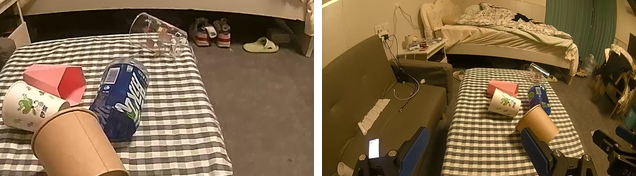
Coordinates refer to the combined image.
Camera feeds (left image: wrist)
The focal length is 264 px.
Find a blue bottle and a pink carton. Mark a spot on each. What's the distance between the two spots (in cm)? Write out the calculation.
Blue bottle: pixel (122, 101), depth ≈ 32.3 cm
Pink carton: pixel (58, 84), depth ≈ 36.9 cm
Offset in the image plane ≈ 9.7 cm
Depth offset = 36.9 - 32.3 = 4.6 cm
Distance = sqrt(offset in the image plane^2 + depth offset^2) = sqrt(9.7^2 + 4.6^2) = 10.7 cm
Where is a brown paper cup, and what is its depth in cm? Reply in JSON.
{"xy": [80, 160], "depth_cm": 24.5}
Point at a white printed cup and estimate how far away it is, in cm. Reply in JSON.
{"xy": [30, 112], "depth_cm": 33.2}
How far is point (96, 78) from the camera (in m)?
0.468
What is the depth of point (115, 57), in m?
0.514
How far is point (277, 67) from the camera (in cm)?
135.8
